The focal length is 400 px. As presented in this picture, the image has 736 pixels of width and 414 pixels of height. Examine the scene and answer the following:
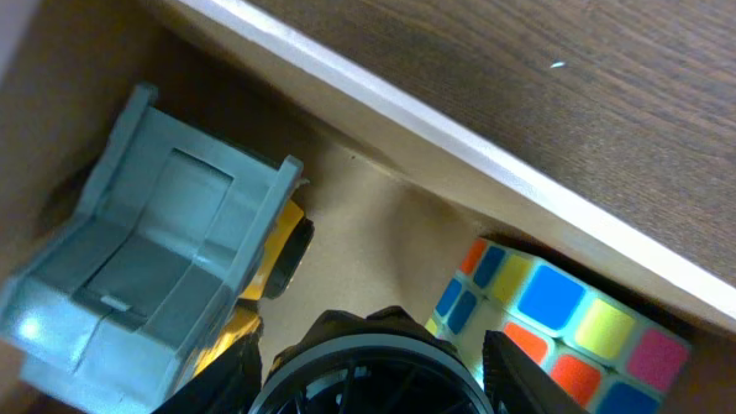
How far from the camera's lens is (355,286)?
6.68 inches

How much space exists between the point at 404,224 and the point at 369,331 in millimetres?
96

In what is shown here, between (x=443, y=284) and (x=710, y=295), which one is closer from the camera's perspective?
(x=710, y=295)

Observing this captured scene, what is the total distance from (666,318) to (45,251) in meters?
0.171

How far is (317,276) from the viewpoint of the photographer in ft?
0.553

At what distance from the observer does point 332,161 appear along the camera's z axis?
16.8 centimetres

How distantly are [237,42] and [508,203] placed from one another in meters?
0.065

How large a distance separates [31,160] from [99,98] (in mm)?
22

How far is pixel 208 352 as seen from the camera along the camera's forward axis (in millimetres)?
105

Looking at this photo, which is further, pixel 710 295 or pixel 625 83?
pixel 625 83

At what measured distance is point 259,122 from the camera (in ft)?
0.543

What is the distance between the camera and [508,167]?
7.1cm

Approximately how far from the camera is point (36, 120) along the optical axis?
83mm

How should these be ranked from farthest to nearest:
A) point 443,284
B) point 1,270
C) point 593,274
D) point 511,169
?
point 443,284 → point 593,274 → point 1,270 → point 511,169

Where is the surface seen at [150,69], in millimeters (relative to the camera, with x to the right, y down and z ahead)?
(-64, -40, 115)

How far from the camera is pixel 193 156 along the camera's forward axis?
0.332 feet

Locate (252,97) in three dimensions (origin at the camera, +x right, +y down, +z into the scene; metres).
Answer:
(-0.048, -0.045, 0.165)

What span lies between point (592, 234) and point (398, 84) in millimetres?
116

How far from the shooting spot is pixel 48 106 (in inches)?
3.29

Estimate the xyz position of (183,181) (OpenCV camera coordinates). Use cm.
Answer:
(-4.7, -0.7, 10.1)

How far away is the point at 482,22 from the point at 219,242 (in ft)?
0.465

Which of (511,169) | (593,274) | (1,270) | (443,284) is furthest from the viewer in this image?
(443,284)

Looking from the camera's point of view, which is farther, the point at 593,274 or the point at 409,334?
the point at 593,274
